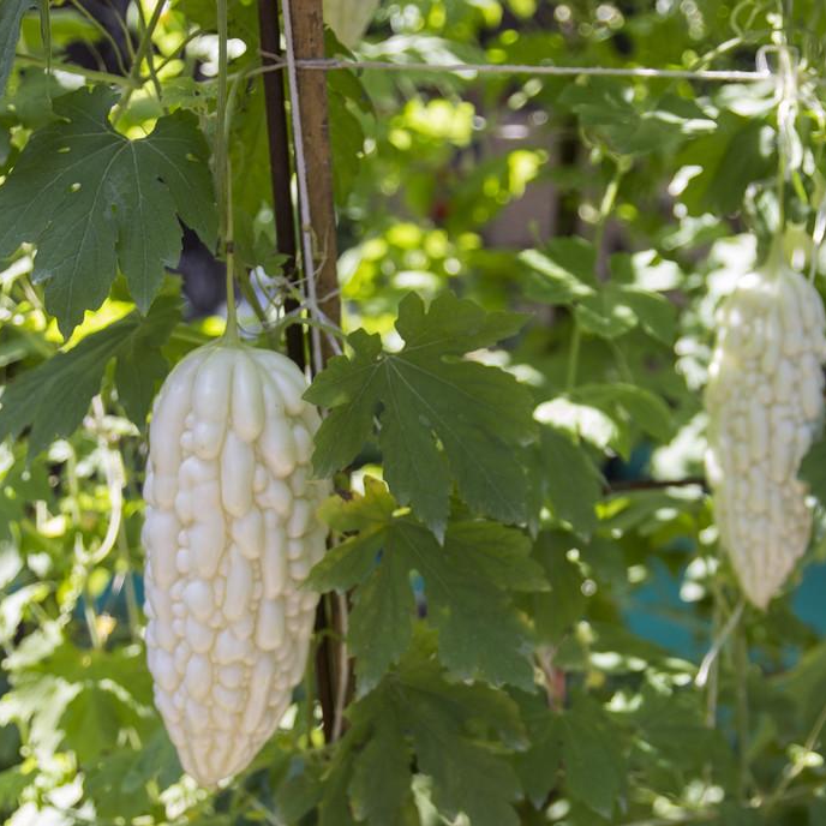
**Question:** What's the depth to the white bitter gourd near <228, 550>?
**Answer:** That's 874 mm.

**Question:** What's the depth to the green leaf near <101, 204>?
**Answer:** That's 878 mm.

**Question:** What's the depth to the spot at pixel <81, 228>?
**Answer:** That's 875 mm.

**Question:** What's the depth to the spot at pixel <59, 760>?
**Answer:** That's 1310 mm.

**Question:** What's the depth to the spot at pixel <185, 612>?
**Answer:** That's 878 mm.

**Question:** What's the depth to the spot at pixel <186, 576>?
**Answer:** That's 875 mm.

